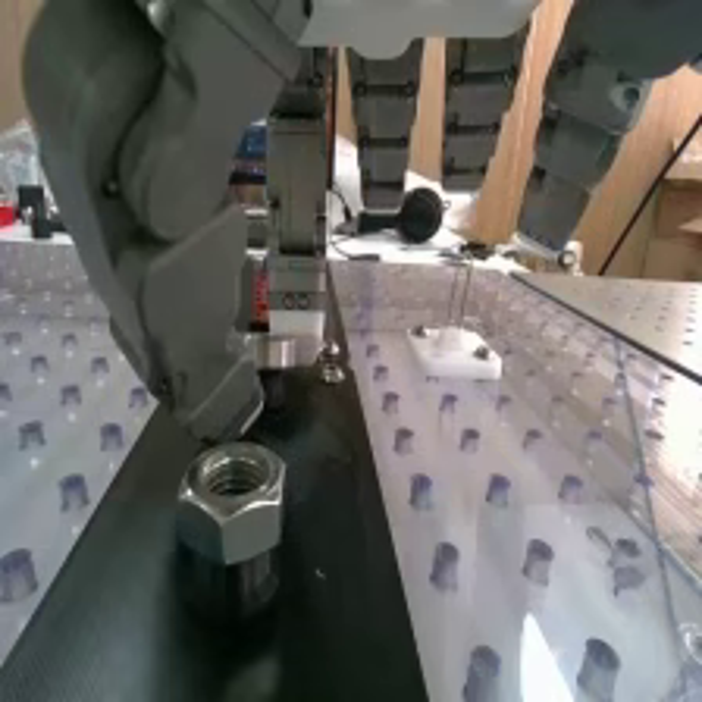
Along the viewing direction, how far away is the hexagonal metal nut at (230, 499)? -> 7.3 centimetres
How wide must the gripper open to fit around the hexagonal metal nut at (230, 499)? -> 1.7 centimetres
